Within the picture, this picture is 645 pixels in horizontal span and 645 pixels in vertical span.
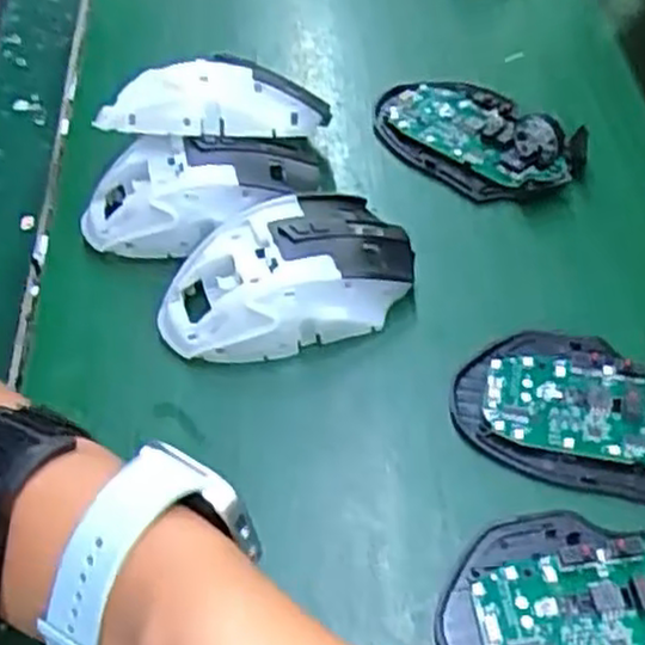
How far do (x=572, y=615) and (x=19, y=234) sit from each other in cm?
31.6

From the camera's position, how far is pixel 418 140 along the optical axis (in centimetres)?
46.5

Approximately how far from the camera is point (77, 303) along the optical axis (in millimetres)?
419

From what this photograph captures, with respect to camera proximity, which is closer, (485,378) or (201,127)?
(485,378)

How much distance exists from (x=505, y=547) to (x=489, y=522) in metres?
0.012

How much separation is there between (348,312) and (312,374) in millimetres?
31

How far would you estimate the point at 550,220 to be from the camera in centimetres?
43.4

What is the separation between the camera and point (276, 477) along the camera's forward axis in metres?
0.342

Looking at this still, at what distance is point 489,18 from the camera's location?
57.0 centimetres

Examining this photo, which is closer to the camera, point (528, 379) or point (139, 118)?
point (528, 379)

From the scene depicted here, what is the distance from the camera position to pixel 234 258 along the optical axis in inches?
15.05

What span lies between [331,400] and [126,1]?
0.811 meters

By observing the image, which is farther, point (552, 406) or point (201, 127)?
point (201, 127)

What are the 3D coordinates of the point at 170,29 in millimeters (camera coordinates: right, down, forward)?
(-172, -330, 1012)

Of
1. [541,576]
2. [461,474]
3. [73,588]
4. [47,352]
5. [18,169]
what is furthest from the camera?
[18,169]

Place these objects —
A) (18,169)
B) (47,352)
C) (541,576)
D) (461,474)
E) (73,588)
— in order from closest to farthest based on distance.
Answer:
(73,588) < (541,576) < (461,474) < (47,352) < (18,169)

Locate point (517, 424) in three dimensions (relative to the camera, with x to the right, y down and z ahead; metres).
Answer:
(0.077, 0.040, 0.344)

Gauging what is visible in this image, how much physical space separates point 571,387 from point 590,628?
0.100 m

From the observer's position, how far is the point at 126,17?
1054 millimetres

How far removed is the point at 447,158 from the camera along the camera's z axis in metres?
0.454

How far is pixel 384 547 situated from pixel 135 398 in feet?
0.416

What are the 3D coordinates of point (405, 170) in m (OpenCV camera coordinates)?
(0.043, -0.078, 0.455)

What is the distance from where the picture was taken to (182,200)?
407 millimetres
